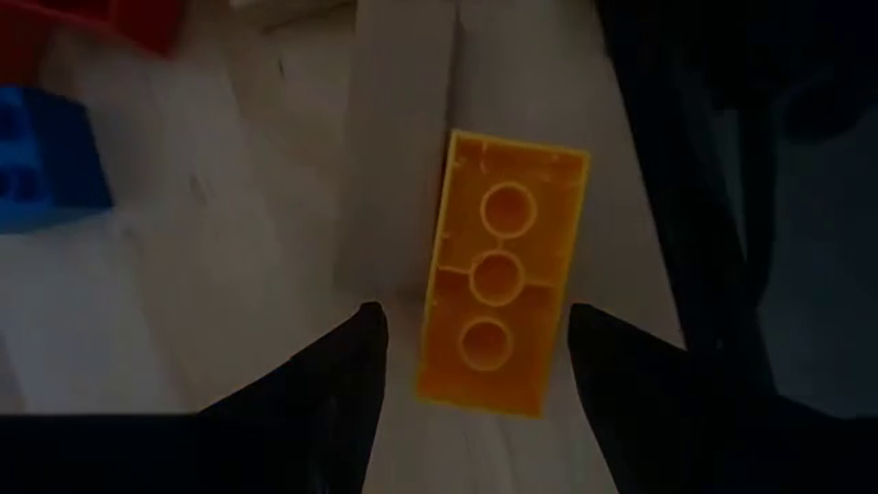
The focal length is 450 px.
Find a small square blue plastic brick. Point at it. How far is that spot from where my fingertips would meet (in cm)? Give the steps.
Where the fingertips would meet: at (483, 328), depth ≈ 11.0 cm
Small square blue plastic brick: at (52, 183), depth ≈ 11.3 cm
Forward = object depth − fingertip depth = 11.3 − 11.0 = 0.3 cm
Right of the fingertips ≈ -11.0 cm
Down from the fingertips ≈ -3.6 cm
Distance = √(forward² + right² + down²) = √(0.3² + (-11.0)² + (-3.6)²) = 11.6 cm
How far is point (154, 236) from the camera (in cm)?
13.2
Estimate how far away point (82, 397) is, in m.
0.136
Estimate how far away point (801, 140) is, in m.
0.118
